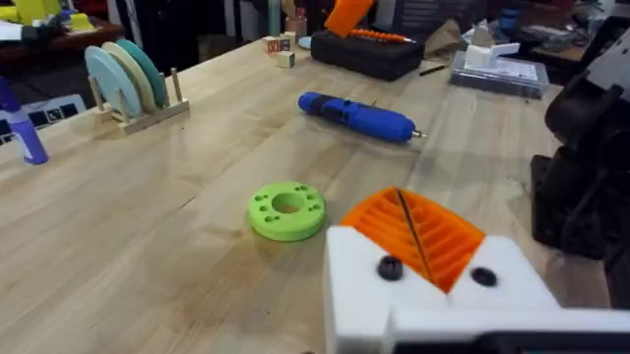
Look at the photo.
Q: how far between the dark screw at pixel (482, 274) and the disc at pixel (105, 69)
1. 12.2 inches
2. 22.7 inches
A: 2.
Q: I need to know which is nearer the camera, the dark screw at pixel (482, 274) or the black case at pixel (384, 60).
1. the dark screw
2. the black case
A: 1.
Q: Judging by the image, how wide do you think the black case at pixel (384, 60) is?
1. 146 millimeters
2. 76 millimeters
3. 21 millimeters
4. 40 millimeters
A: 2.
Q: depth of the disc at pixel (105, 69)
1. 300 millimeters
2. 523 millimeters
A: 2.
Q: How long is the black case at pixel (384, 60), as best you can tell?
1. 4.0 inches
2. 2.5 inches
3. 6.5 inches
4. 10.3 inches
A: 4.
